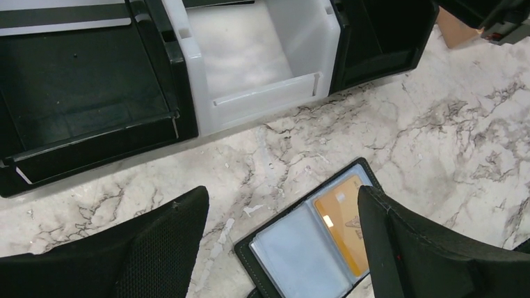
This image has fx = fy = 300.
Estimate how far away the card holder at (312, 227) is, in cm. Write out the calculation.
True span ≈ 10.1 cm
Edge pixels: (287, 207), (347, 293)
Span in pixels = √((347 - 287)² + (293 - 207)²) = 105 px
Depth = focal length · true span / span in pixels = 300 · 10.1 / 105 = 28.9 cm
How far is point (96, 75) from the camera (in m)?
0.23
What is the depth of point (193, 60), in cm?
18.3
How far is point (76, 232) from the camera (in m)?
0.21
